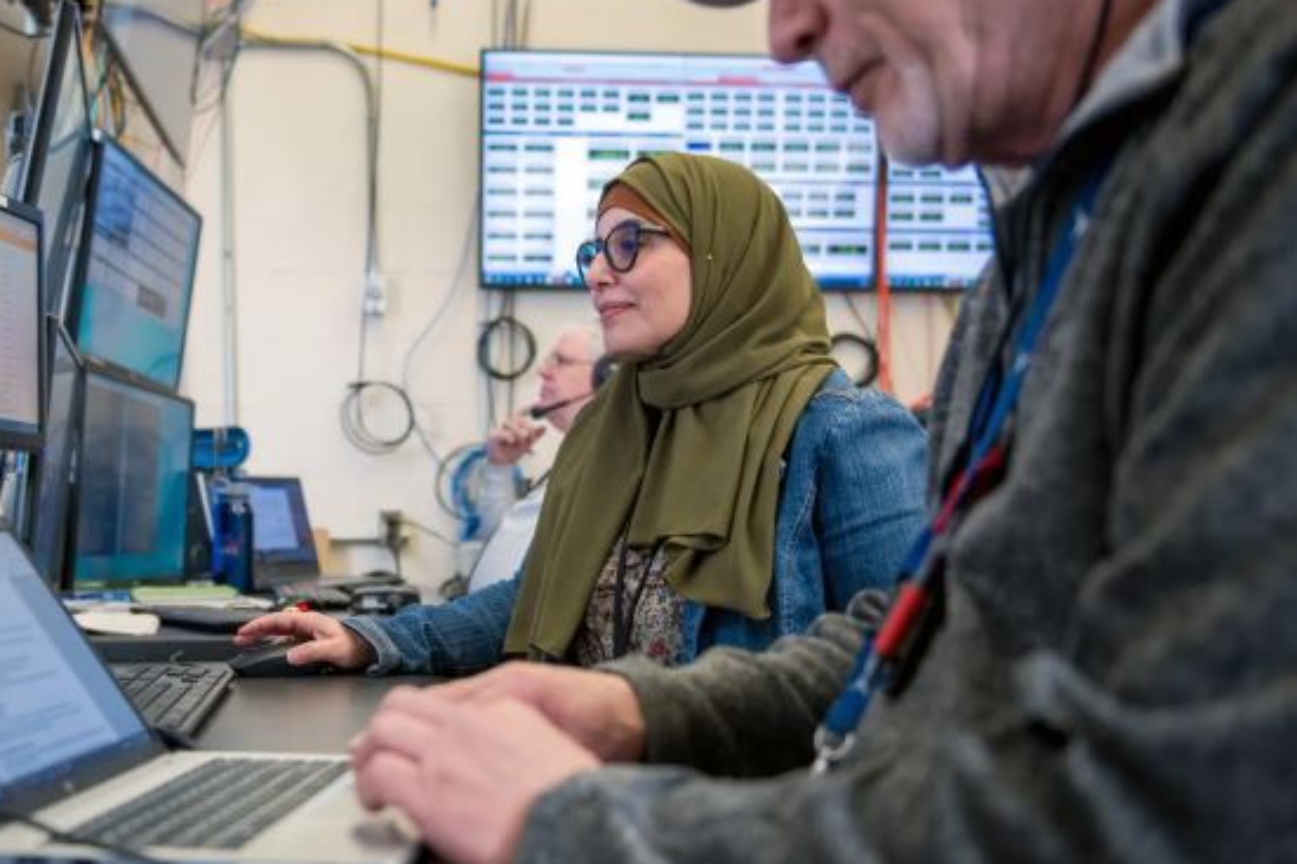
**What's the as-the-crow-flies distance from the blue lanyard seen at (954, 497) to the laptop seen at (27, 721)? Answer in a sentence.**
The direct distance between the blue lanyard seen at (954, 497) and the laptop seen at (27, 721) works out to 21.6 inches.

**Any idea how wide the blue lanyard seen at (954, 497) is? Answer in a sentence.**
The span of the blue lanyard seen at (954, 497) from edge to edge is 0.7 inches.

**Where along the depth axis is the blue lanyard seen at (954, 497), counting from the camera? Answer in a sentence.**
Seen from the camera, the blue lanyard seen at (954, 497) lies at a depth of 43.2 inches.

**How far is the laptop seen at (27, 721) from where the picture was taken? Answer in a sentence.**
The distance from the camera to the laptop seen at (27, 721) is 44.0 inches.

